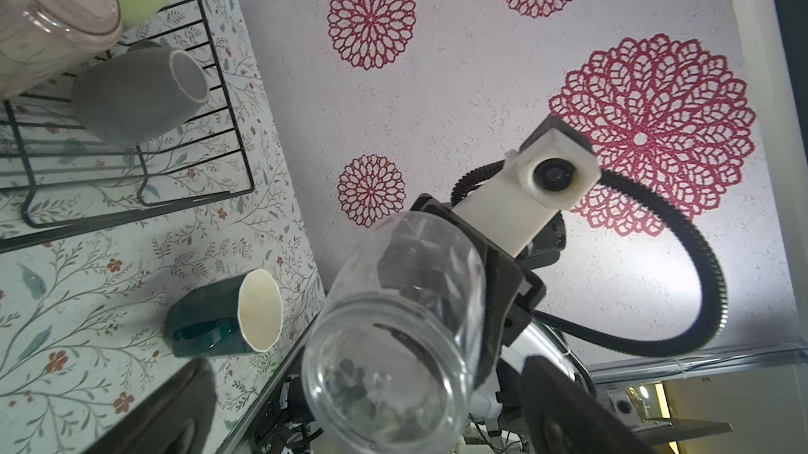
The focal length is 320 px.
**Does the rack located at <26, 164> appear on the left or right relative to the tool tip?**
Should be left.

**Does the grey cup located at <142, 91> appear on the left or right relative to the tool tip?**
Should be left.

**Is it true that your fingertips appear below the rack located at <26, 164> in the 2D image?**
Yes.

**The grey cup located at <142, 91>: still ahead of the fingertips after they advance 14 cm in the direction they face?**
yes

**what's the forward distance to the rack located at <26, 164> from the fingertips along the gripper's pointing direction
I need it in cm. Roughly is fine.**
Still 19 cm.

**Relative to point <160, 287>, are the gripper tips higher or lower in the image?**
In the image, the gripper tips appear lower than point <160, 287>.

